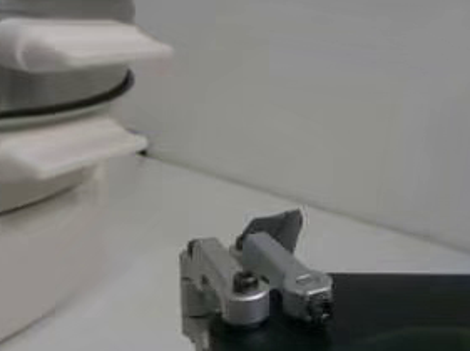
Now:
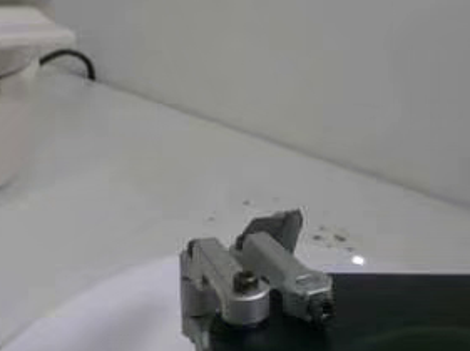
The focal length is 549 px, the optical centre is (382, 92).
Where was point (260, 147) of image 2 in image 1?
[312, 216]
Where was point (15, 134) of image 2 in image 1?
[89, 235]
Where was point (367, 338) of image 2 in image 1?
on the gripper
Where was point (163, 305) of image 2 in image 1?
out of view
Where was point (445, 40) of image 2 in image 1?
out of view
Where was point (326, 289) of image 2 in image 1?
on the gripper
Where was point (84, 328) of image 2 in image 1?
out of view
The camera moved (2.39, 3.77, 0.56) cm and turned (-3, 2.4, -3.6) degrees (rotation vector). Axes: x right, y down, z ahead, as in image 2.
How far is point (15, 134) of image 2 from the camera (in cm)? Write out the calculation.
In image 1: (89, 235)
Lens distortion: small
With the camera's turn undone = (89, 235) rotated by (3, -2.4, 3.6) degrees = (55, 188)
Disparity in y = 188 - 134 = 54 px
Pixels from centre = 188 - 92 = 96 px
Depth = (focal length · move down - pixels from centre · move ahead) / disparity = (549 · 3.77 - 96 · 0.56) / 54 = (2069.73 - 53.76) / 54 = 2015.97 / 54 = 37.3 cm
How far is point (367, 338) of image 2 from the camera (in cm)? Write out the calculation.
In image 1: it moves with the camera, so can't triangulate
Depth ≈ 13.7 cm
